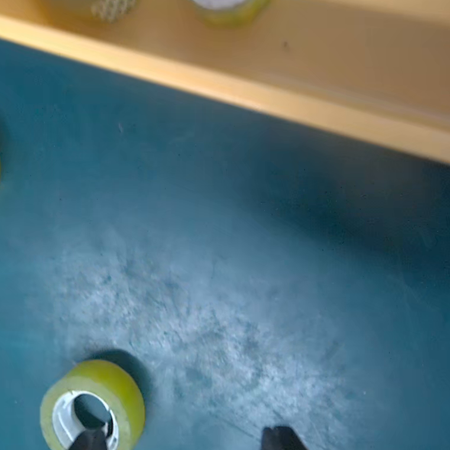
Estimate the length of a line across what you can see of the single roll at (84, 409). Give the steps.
True size: about 5.2 cm
Edges: (43, 397), (143, 428)
Apparent size = sqrt((143 - 43)^2 + (428 - 397)^2) = 105 px
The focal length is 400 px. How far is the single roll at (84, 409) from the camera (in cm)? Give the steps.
Depth = focal length * true size / apparent size = 400 * 5.2 / 105 = 19.8 cm
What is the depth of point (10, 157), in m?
0.206
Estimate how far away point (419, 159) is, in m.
0.153
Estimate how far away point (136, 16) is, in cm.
17.4
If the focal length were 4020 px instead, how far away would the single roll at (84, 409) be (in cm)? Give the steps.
Depth = focal length * true size / apparent size = 4020 * 5.2 / 105 = 199.1 cm
